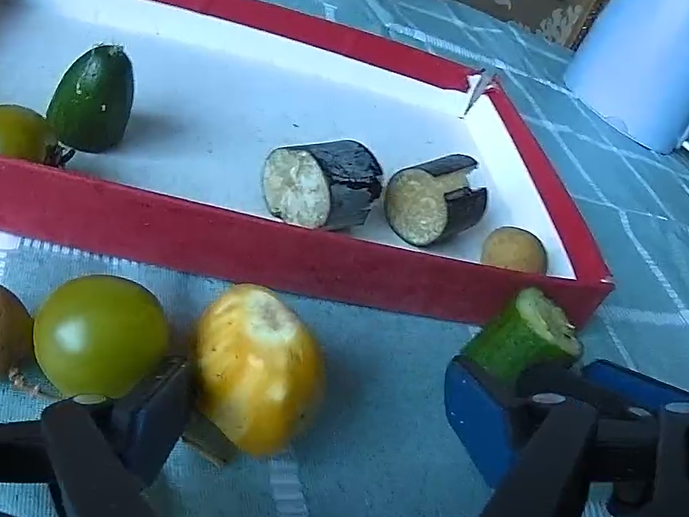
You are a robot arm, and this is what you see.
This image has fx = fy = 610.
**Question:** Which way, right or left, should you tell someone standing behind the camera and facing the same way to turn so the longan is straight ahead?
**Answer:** right

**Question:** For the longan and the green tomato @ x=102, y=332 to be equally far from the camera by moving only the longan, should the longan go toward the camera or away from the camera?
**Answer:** toward the camera

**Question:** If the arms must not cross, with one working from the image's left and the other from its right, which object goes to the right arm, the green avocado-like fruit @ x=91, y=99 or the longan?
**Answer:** the longan

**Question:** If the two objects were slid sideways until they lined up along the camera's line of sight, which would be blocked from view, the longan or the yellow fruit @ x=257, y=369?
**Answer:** the longan

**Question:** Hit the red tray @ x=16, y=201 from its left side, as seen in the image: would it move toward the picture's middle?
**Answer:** yes

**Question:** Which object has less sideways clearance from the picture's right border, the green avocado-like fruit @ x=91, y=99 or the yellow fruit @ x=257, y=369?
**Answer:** the yellow fruit

